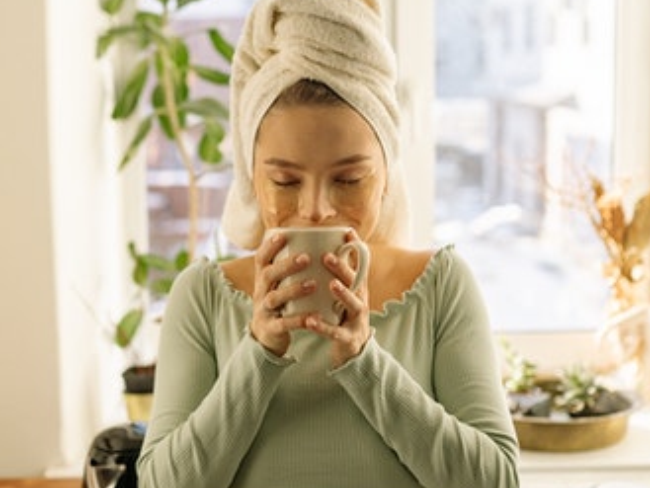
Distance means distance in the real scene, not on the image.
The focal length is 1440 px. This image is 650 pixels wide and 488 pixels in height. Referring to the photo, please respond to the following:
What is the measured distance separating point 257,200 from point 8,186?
950 millimetres

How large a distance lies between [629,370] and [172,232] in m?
0.91

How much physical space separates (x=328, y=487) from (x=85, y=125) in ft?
4.21

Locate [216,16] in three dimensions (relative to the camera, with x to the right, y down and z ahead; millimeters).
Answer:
(-206, -431, 2722)

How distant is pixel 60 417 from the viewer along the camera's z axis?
2.32m

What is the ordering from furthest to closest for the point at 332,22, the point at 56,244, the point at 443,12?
the point at 443,12
the point at 56,244
the point at 332,22

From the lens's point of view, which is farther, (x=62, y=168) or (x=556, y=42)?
(x=556, y=42)

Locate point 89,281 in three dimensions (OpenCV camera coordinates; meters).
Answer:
(-0.41, 0.07, 2.50)

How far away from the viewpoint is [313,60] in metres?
1.35

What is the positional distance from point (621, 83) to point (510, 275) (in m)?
0.43

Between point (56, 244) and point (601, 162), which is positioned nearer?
point (56, 244)

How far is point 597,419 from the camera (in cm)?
241

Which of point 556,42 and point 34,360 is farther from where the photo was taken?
point 556,42

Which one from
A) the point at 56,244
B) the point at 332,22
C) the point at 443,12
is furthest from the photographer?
the point at 443,12

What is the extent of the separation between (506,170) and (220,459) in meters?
1.66

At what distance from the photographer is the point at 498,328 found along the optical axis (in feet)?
9.42

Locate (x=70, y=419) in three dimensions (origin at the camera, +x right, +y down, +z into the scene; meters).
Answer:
(-0.42, 0.29, 2.35)

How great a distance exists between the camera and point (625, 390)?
2.54 m

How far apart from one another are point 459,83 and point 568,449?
2.54 ft

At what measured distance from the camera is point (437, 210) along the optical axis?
9.33 ft

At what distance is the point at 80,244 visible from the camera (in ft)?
7.98

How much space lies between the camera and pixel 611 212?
266cm

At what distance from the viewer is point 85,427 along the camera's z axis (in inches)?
97.1
